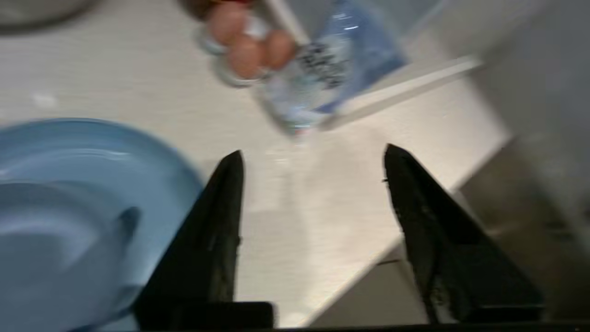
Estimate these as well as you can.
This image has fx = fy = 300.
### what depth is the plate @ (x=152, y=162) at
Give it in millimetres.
270 mm

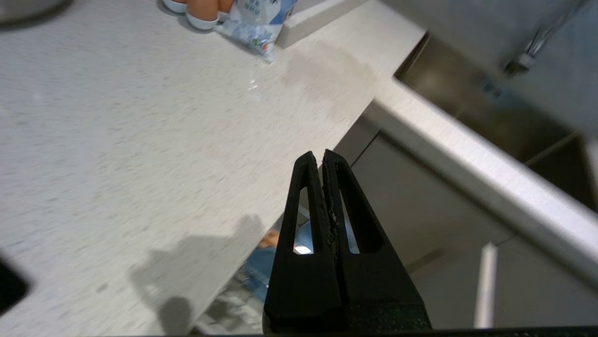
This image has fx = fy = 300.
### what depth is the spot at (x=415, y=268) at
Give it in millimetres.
721 mm

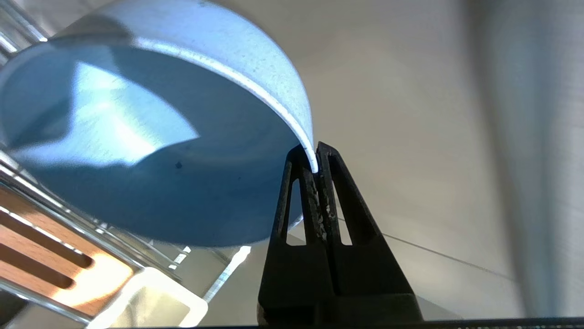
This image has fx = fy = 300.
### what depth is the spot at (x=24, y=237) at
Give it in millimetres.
204 mm

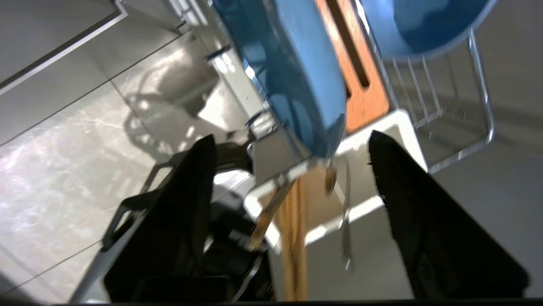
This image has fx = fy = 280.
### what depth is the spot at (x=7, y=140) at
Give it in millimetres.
776 mm

